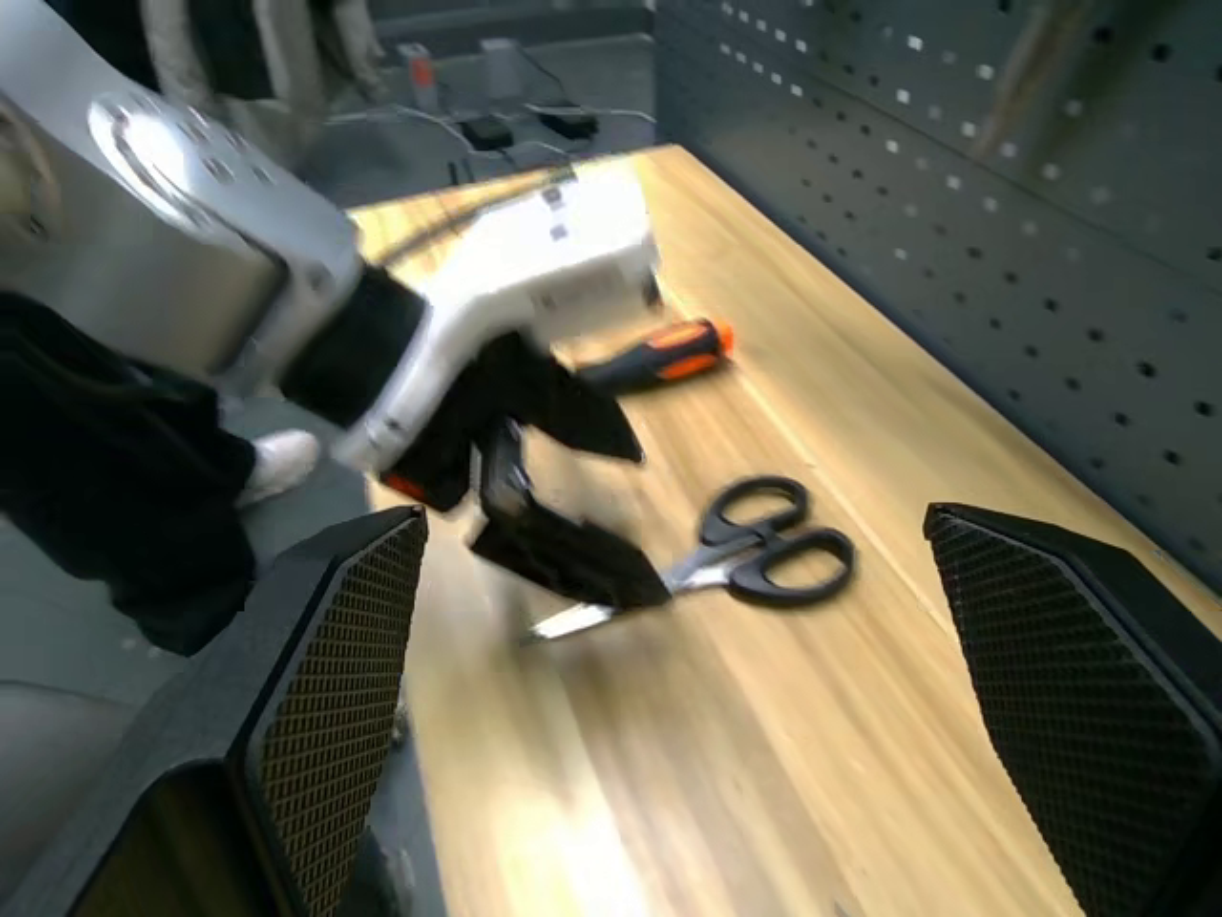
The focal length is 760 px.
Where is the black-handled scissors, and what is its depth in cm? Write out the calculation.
Location: (718, 564)
Endpoints: (698, 533), (854, 551)
Size in the image = √((854 - 698)² + (551 - 533)²) = 157 px
True size ≈ 6.2 cm
Distance = focal length × true size / size in the image = 760 × 6.2 / 157 = 30.0 cm
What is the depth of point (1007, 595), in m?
0.09
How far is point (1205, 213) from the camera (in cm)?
24.1
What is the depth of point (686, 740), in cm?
25.4
